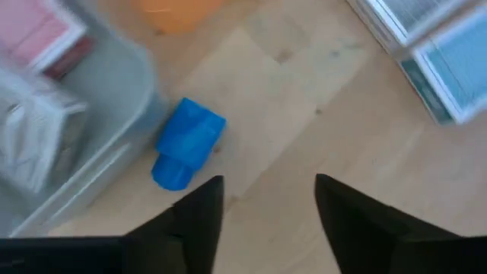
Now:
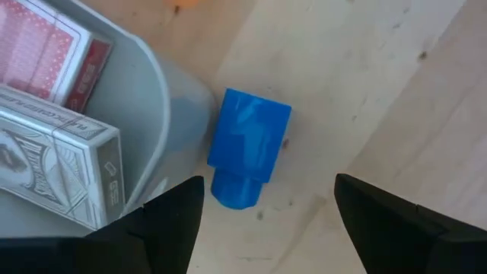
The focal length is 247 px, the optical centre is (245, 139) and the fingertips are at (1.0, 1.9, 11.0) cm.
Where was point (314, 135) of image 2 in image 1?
[239, 147]
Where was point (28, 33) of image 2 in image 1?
[27, 12]
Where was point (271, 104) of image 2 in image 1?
[213, 115]
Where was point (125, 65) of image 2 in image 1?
[104, 60]
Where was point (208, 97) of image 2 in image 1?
[167, 102]
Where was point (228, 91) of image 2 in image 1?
[184, 99]
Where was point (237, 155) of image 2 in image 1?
[181, 145]
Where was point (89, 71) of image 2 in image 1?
[71, 56]
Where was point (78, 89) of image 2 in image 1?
[56, 67]
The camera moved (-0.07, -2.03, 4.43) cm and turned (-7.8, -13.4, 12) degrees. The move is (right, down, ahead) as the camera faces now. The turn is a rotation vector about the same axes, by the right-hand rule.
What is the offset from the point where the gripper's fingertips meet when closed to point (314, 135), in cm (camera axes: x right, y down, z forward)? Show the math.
Same point in image 1: (239, 147)
Lens distortion: small
With the camera's turn undone = (239, 147) rotated by (7.8, 13.4, -12) degrees = (296, 108)
Disparity in y = 108 - 135 = -27 px
Pixels from centre = 108 - 139 = -31 px
Depth = (focal length * move down - pixels from centre * move ahead) / disparity = (247 * (-2.03) - (-31) * 4.43) / (-27) = (-501.41 - (-137.33)) / (-27) = -364.08 / (-27) = 13.5 cm
Right of the camera = (x - centre x) * depth / focal length = (314 - 245) * 13.5 / 247 = 3.8 cm
Down from the camera = (y - centre y) * depth / focal length = (135 - 139) * 13.5 / 247 = -0.2 cm
From the fingertips = (right, down, depth) - fingertips = (3.8, -0.2, 13.5) - (1.0, 1.9, 11.0) = (2.8, -2.1, 2.5) cm
Is that point where the fingertips would close? no
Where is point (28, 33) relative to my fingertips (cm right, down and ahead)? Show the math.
Same point in image 1: (27, 12)
Lens distortion: small
With the camera's turn undone = (27, 12) rotated by (7.8, 13.4, -12) degrees = (83, 31)
Disparity in x = 83 - 28 = 55 px
Pixels from centre = 83 - 245 = -162 px
Depth = (focal length * move right - pixels from centre * move ahead) / disparity = (247 * (-0.07) - (-162) * 4.43) / 55 = (-17.29 - (-717.66)) / 55 = 700.37 / 55 = 12.7 cm
Right of the camera: about -11.3 cm
Down from the camera: about -5.5 cm
From the fingertips = (right, down, depth) - fingertips = (-11.3, -5.5, 12.7) - (1.0, 1.9, 11.0) = (-12.3, -7.4, 1.7) cm
Is that point where the fingertips would close? no
